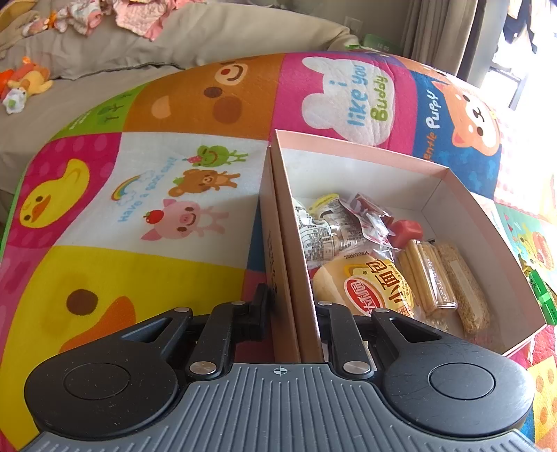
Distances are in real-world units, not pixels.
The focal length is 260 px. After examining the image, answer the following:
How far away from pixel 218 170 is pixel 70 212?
0.186 m

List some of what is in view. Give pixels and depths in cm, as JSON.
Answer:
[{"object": "open pink cardboard box", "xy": [348, 146], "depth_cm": 20.9}, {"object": "colourful cartoon-print play mat", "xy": [139, 264], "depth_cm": 17.0}, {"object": "red logo", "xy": [365, 289], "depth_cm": 14.9}]

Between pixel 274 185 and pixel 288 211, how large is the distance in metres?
0.037

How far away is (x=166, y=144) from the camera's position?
291 mm

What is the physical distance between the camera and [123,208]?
21.9 centimetres

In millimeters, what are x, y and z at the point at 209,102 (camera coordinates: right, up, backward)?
(-88, 161, -290)

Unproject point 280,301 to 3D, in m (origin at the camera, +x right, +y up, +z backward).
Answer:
(0.000, -0.033, -0.117)

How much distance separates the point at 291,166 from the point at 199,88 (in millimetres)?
188

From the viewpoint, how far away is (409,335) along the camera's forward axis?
2.98 inches

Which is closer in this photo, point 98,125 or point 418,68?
point 98,125

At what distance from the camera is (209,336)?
0.071 m

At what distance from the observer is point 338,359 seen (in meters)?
0.063

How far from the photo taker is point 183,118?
0.949 ft

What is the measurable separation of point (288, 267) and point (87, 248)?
0.584 feet

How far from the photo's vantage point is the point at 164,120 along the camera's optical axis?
0.287 meters

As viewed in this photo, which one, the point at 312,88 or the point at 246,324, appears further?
the point at 312,88

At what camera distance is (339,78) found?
301mm

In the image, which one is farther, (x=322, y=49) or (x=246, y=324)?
(x=322, y=49)
